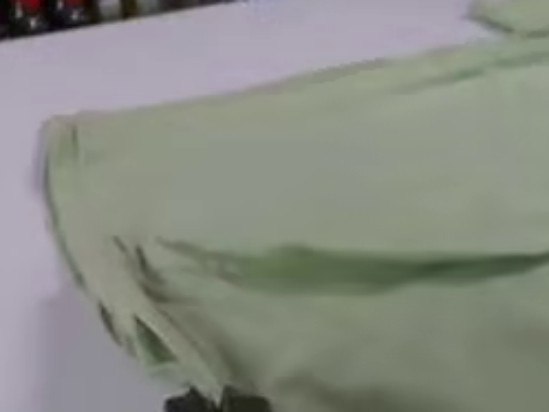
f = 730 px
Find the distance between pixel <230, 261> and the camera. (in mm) About 345 millimeters from the camera.
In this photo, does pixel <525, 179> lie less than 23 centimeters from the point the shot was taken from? nope
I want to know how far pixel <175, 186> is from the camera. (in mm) 401 millimeters, roughly.
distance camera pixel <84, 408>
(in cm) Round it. 28 centimeters or so.
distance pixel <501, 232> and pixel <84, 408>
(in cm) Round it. approx 21 centimeters
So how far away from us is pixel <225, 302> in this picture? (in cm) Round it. I'd estimate 32 centimeters.
